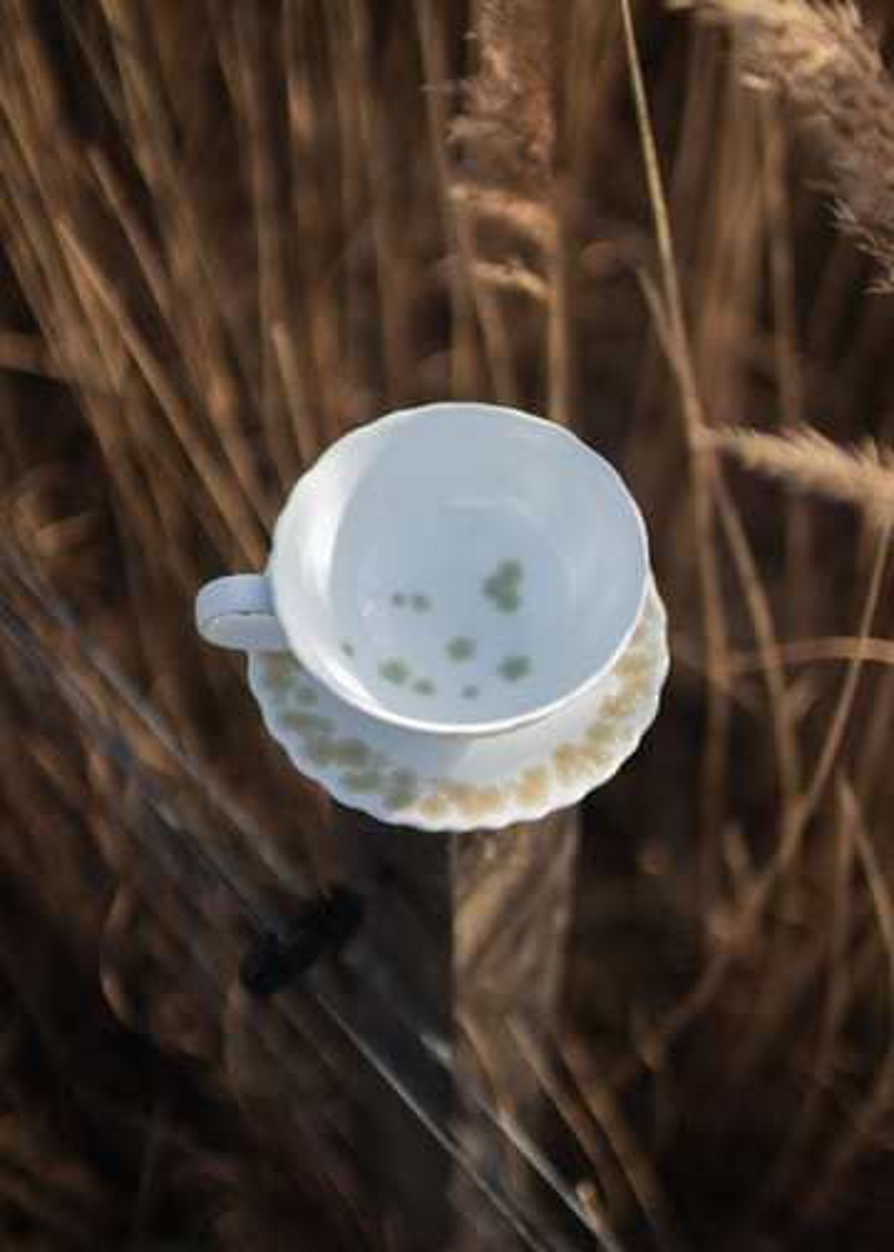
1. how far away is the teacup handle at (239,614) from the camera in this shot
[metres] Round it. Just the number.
0.60
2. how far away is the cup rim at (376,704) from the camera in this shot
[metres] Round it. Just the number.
0.61
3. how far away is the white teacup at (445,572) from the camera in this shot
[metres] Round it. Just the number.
0.65
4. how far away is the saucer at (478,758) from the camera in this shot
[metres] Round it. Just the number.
0.59
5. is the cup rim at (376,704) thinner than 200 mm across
Yes.
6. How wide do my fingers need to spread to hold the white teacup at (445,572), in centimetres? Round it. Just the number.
9
